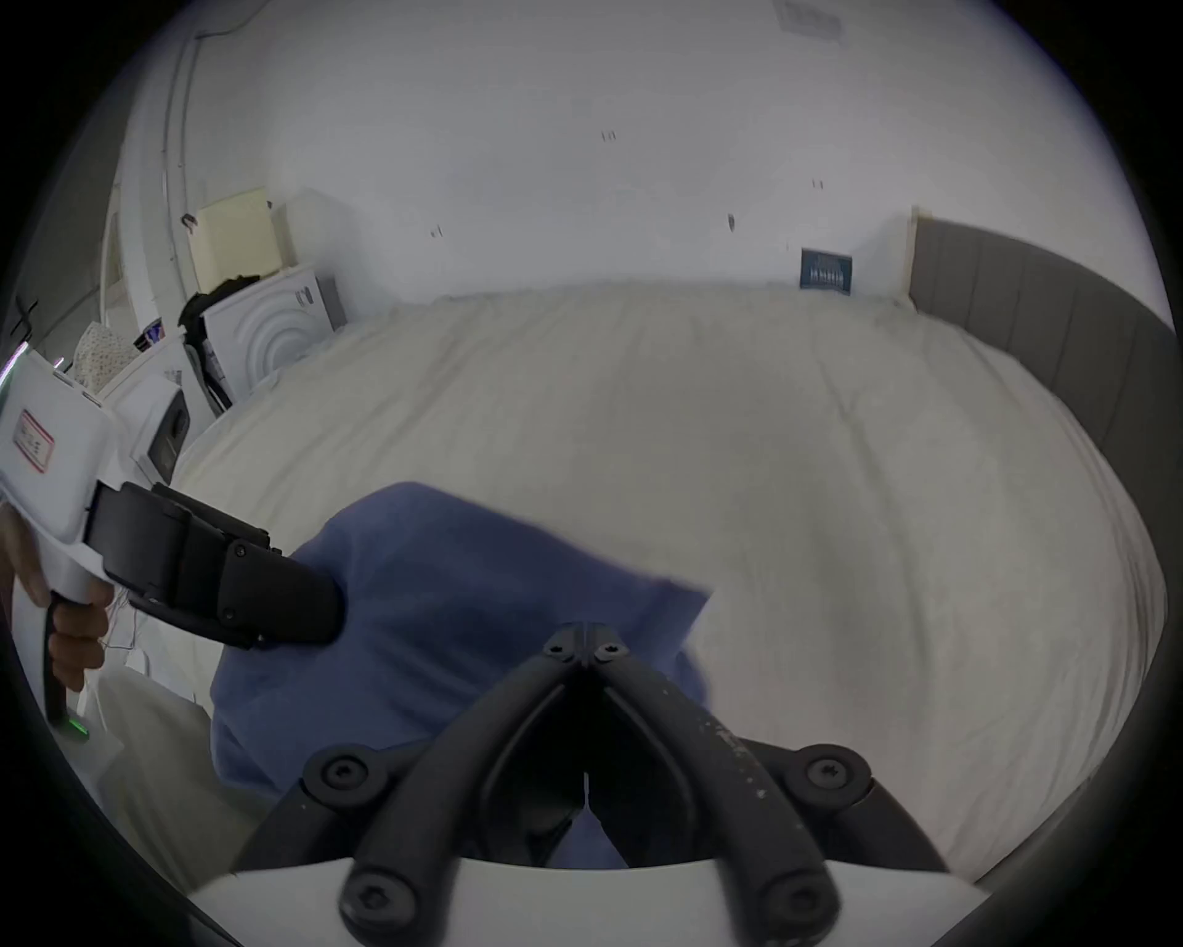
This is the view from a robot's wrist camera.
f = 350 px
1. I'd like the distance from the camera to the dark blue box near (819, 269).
roughly 80.7 cm
